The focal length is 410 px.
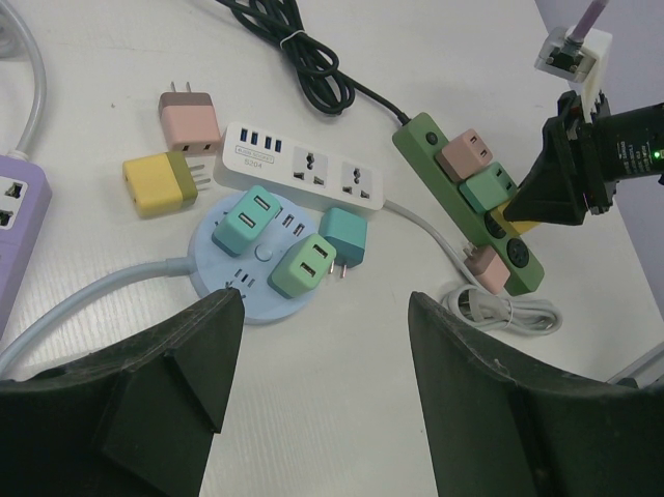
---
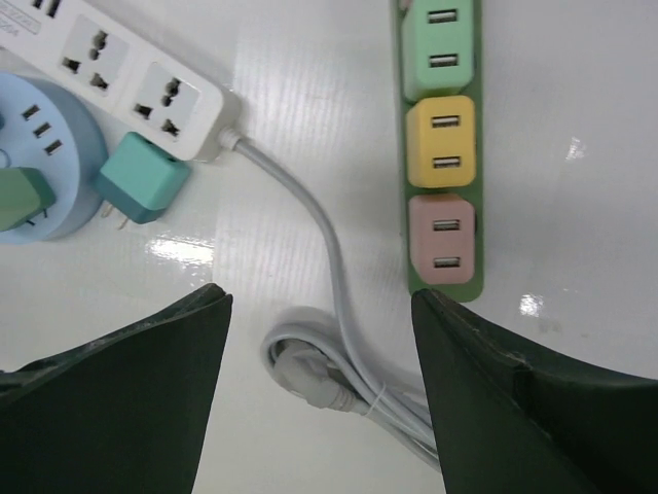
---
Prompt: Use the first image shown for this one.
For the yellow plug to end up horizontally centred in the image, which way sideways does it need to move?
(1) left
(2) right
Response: (2) right

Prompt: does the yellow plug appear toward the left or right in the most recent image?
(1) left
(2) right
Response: (2) right

